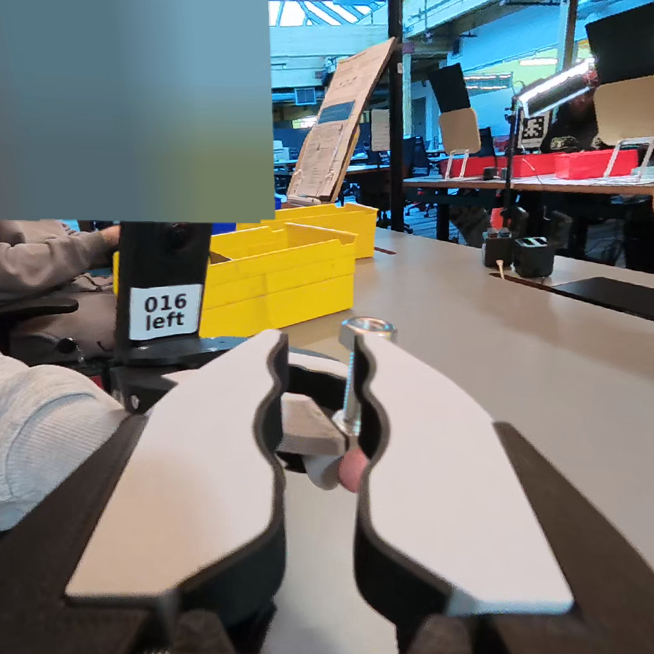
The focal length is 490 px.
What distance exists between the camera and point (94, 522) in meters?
0.071

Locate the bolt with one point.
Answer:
(351, 386)

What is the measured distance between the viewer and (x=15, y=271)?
0.913 meters

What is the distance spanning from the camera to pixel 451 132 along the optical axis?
292.9 cm

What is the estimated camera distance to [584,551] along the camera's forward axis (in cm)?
6.9

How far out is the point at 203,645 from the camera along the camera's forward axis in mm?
55

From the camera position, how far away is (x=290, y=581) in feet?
0.823

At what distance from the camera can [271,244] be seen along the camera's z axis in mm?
820

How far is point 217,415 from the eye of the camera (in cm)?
9.5
